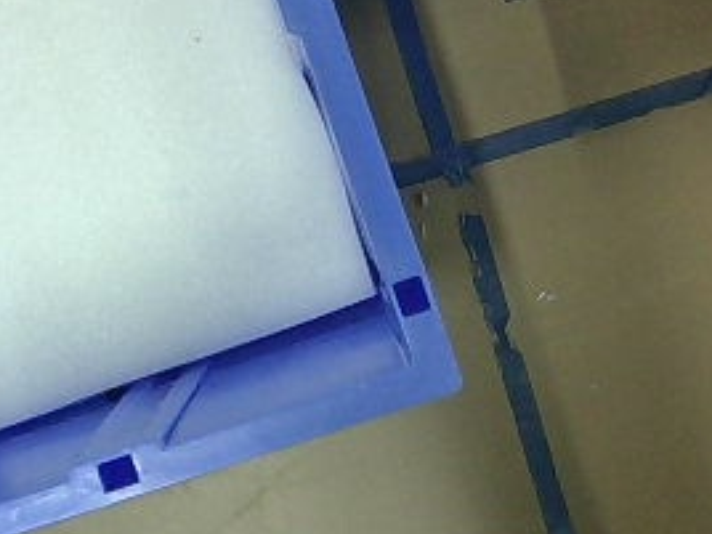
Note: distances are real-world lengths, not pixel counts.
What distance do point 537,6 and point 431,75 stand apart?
0.047 metres

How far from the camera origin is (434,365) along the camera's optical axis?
0.342m

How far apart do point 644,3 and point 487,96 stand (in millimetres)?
68

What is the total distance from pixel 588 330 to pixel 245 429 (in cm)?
18.1

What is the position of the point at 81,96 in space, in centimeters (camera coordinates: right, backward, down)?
(-9.9, -43.7, -6.1)

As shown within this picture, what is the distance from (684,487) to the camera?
485mm

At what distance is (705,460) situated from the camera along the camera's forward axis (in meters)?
0.484

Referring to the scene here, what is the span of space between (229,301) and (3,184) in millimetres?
92

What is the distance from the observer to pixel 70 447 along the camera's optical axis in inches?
15.65

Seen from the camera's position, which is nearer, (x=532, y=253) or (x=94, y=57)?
(x=94, y=57)

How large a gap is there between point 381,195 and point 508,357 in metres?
0.156

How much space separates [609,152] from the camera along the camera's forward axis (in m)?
0.473

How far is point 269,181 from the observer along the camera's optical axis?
440mm

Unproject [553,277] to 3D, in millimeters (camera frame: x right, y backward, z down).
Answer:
(76, -477, 4)

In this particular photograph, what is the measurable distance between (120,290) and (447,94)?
144mm

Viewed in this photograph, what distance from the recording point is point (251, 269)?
442mm

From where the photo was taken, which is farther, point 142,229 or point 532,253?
point 532,253

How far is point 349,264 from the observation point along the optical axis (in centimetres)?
44.3

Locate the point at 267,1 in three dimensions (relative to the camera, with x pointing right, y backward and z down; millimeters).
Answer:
(-32, -435, -95)

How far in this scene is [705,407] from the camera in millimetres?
482
